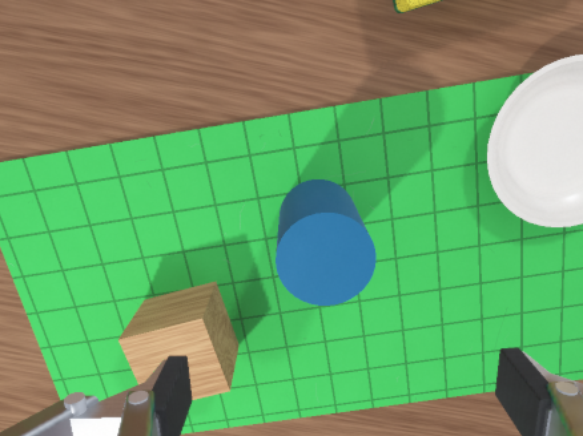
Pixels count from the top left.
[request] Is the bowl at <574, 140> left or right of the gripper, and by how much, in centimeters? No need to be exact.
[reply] 15 centimeters right.
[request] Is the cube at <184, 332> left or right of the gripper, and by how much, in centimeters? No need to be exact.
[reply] 8 centimeters left.
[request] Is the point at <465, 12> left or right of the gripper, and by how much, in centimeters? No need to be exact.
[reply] 8 centimeters right.
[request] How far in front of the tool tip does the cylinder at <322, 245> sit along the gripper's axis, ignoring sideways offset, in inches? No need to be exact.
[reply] 4 inches.
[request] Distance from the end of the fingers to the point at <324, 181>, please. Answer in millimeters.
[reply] 161 millimeters.
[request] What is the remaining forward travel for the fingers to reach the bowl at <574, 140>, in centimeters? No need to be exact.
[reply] 16 centimeters.
